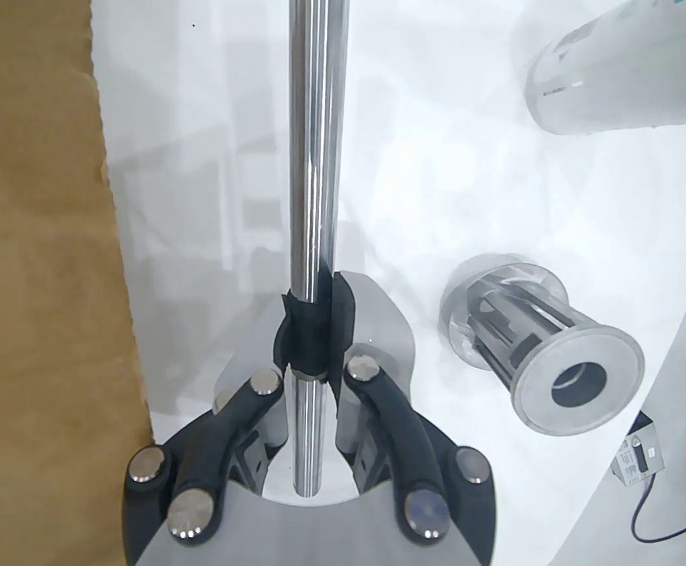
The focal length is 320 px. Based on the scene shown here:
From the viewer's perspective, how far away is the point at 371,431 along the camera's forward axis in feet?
0.25

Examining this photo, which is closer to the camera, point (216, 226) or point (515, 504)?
point (216, 226)

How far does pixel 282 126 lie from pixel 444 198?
8.2 cm

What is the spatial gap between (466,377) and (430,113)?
0.14 metres

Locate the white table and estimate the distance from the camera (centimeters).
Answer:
[227, 65], 13.0 centimeters

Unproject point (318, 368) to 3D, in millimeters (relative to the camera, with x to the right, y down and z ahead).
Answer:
(-10, 33, 121)

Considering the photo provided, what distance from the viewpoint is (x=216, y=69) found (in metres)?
0.13

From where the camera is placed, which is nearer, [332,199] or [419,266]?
[332,199]

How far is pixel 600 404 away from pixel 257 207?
16.3cm

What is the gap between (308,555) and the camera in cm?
5.5

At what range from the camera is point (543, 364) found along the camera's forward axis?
112mm

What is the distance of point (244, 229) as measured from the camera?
15.7 centimetres

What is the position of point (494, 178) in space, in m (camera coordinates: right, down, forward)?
(0.070, -0.047, 0.148)

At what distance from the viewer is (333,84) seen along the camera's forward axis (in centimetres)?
8.4

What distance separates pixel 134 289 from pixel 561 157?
0.22m

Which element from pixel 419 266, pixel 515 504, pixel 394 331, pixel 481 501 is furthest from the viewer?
pixel 515 504

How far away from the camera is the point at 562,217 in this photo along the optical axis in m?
0.15

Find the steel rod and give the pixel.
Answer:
(314, 100)

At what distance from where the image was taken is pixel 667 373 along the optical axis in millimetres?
854
